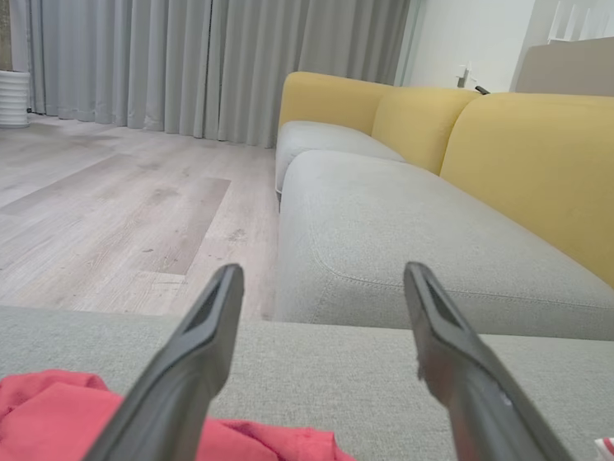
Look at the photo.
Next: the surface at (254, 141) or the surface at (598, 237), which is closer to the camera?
The surface at (598, 237)

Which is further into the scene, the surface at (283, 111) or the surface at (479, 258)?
The surface at (283, 111)

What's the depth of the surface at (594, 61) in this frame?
About 1.28 metres

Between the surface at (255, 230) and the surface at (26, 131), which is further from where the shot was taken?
The surface at (26, 131)

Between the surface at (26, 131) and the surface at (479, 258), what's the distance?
About 3.03 metres

